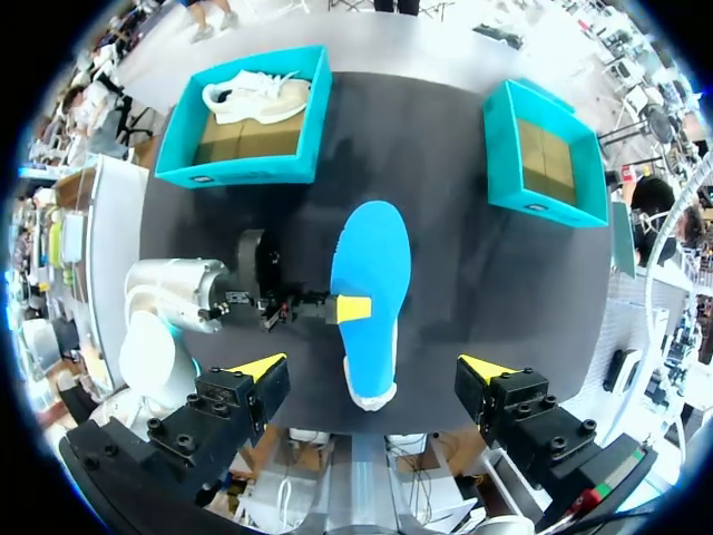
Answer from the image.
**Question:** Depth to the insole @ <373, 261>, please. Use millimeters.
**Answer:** 256 millimeters.

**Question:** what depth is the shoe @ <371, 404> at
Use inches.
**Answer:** 17.2 inches.

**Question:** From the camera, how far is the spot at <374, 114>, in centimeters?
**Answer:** 46.5 centimeters.

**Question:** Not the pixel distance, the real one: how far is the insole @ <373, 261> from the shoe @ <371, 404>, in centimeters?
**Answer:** 33.8 centimeters.

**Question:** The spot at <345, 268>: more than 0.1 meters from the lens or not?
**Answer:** Yep.

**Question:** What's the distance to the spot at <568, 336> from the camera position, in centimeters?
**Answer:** 56.6 centimeters.

